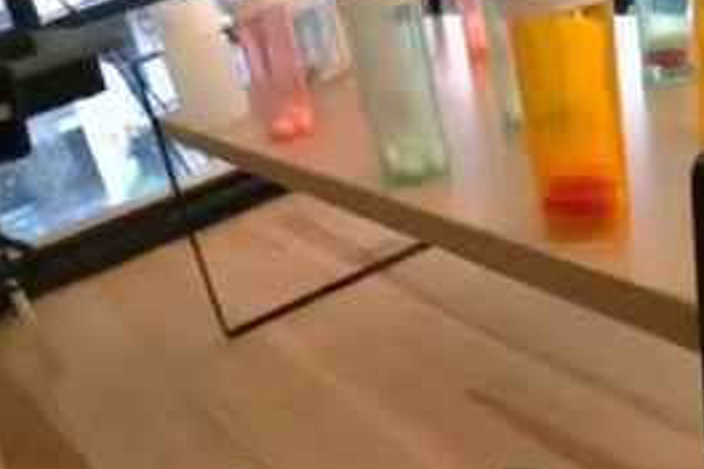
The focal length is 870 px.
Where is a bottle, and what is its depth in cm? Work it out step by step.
Pixel: (380, 6)
Edges: (361, 89), (431, 71)
Apparent size = √((431 − 361)² + (89 − 71)²) = 72 px
Real size ≈ 2.3 cm
Depth = focal length × real size ÷ apparent size = 870 × 2.3 ÷ 72 = 27.8 cm
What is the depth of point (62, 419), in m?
0.530
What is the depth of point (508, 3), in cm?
19.4
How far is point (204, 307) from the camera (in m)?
0.625
